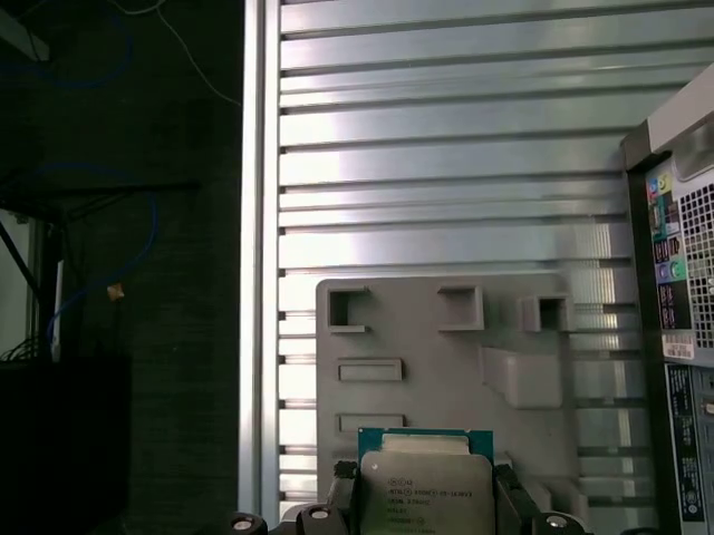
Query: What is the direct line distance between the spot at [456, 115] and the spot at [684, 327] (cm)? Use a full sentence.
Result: The 3D distance between the spot at [456, 115] and the spot at [684, 327] comes to 26 centimeters.
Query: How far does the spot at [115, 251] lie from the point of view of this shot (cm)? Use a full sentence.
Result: The estimated depth of the spot at [115, 251] from the camera is 133 centimeters.
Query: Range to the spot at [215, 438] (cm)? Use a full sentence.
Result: The image puts the spot at [215, 438] at a depth of 123 centimeters.
